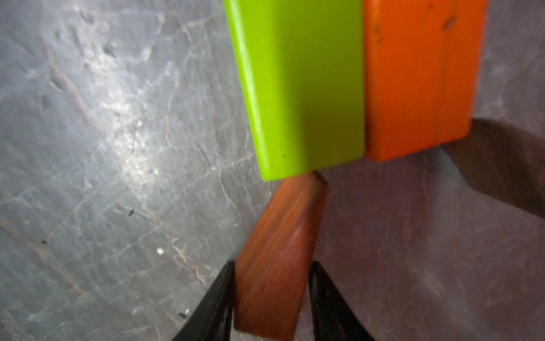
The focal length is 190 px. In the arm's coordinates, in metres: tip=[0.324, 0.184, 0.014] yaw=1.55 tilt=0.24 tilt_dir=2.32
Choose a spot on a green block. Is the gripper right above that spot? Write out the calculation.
Green block: pixel (298, 40)
Where the gripper would land: (270, 276)
Error right in the picture ≈ 0.000 m
Error up in the picture ≈ 0.088 m
Picture right, in the arm's axes = (cos(yaw), sin(yaw)) = (cos(1.55), sin(1.55)) = (0.021, 1.000)
Picture up, in the arm's axes = (-sin(yaw), cos(yaw)) = (-1.000, 0.021)
Move = error right × picture right + error up × picture up = 0.000 × (0.021, 1.000) + 0.088 × (-1.000, 0.021) = (-0.088, 0.002) m
Target = tip + move = (0.324, 0.184) + (-0.088, 0.002) = (0.236, 0.186) m
Length of the move = √((-0.088)² + 0.002²) = 0.088 m
Lined up (within 0.02 m)? 0.088 ≥ 0.02, so no
